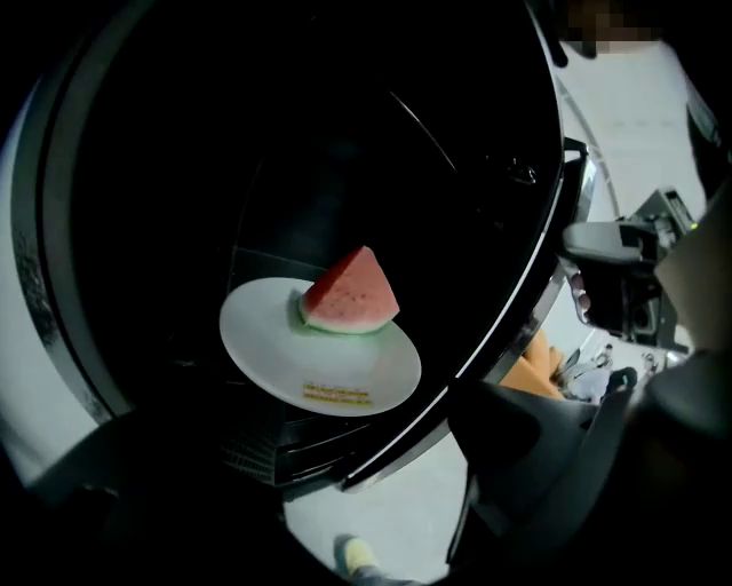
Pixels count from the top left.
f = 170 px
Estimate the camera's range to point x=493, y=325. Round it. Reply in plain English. Point x=493, y=325 has a depth from the camera of 0.21 m.
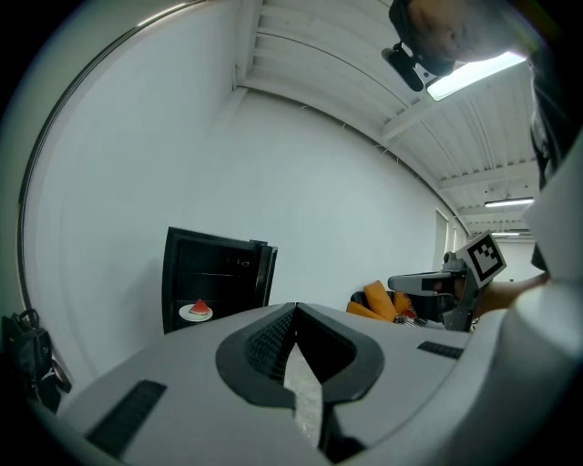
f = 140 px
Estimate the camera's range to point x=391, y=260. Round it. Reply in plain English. Point x=391, y=260 has a depth from the camera of 1.60 m.
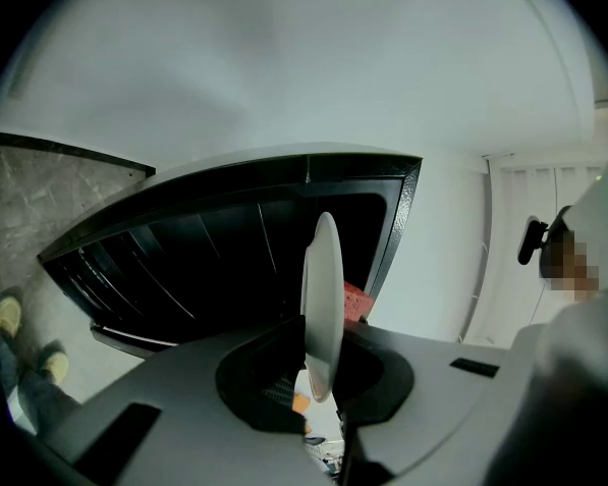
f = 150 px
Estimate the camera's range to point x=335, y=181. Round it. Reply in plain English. Point x=335, y=181 has a depth from the camera of 0.12 m.
